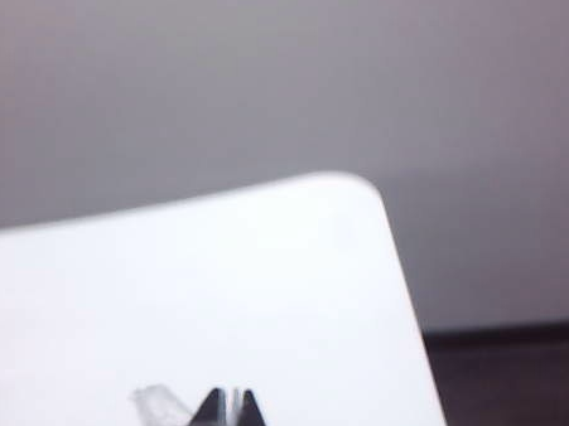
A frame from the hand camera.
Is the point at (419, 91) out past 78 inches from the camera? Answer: No.
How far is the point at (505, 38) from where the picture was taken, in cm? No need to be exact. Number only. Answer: 75
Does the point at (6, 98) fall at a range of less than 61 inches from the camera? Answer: Yes.
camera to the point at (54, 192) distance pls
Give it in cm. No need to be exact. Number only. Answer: 90
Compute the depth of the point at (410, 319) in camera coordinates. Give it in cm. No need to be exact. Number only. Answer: 37
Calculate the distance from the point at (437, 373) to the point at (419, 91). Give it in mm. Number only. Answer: 607
